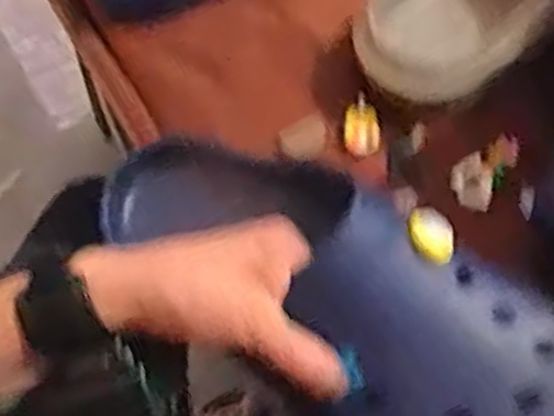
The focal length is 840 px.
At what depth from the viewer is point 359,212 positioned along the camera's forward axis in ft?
1.330

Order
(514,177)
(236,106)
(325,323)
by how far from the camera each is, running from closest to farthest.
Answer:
1. (325,323)
2. (514,177)
3. (236,106)

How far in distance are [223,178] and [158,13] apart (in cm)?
15.4

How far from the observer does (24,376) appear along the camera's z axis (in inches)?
16.68

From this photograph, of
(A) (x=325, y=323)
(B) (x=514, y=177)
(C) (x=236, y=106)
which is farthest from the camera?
(C) (x=236, y=106)

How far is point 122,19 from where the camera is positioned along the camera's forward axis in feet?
1.938

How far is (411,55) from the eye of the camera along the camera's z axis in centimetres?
54.2

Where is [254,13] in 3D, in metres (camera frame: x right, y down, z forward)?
(-0.015, -0.132, 0.575)

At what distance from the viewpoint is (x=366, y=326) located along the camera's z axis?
1.339ft

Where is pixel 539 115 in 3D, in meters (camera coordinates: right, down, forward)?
(0.161, -0.057, 0.507)

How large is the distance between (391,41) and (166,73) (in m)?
0.156

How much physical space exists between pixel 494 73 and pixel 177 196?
0.694ft

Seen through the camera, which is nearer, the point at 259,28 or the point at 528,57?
the point at 528,57

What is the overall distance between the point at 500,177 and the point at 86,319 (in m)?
0.262

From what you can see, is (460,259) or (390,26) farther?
(390,26)

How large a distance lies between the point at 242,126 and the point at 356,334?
205 mm

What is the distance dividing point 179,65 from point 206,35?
2.7 centimetres

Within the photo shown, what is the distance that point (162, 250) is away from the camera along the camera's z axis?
0.404 m

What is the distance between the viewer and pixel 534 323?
410 mm

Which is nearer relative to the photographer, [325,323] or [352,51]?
[325,323]

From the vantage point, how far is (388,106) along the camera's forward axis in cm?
53.9

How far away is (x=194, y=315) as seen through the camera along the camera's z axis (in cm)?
40.2

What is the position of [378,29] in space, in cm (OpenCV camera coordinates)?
(6.7, -11.7, 54.8)
